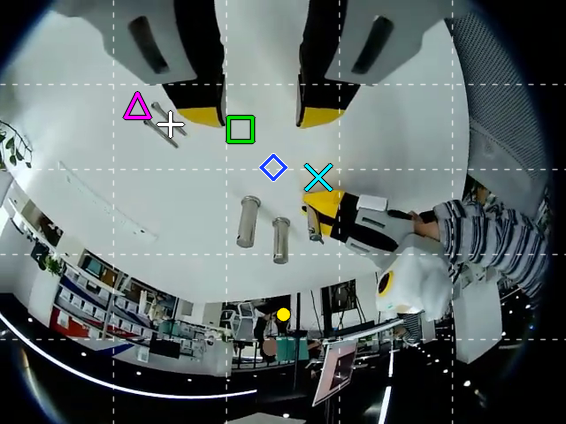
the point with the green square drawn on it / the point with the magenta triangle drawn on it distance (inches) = 4.8
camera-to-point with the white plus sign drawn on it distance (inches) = 6.4
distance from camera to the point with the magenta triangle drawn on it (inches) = 5.5
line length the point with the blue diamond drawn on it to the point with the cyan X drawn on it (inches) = 2.1
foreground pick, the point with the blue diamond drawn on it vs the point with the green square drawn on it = point with the green square drawn on it
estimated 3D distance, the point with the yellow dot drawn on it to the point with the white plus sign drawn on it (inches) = 90.8
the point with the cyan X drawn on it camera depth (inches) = 8.3
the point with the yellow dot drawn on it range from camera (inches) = 78.8
